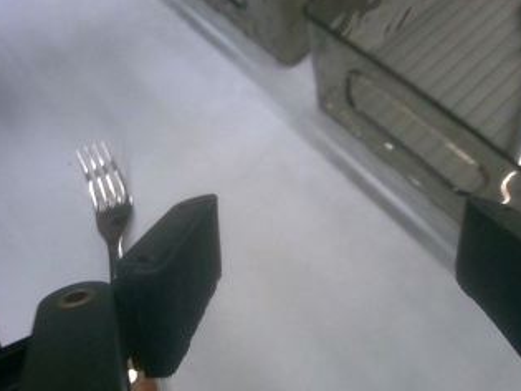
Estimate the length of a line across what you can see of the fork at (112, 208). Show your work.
Physical span ≈ 2.3 cm
Edges: (96, 213), (131, 204)
Span in pixels = √((131 - 96)² + (213 - 204)²) = 36 px
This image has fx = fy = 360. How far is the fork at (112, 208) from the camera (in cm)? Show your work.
Depth = focal length · physical span / span in pixels = 360 · 2.3 / 36 = 23.0 cm
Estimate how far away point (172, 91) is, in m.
0.259
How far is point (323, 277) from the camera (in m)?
0.200
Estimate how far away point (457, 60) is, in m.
0.244
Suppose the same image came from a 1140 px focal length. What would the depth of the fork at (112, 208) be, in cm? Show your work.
Depth = focal length · physical span / span in pixels = 1140 · 2.3 / 36 = 72.8 cm
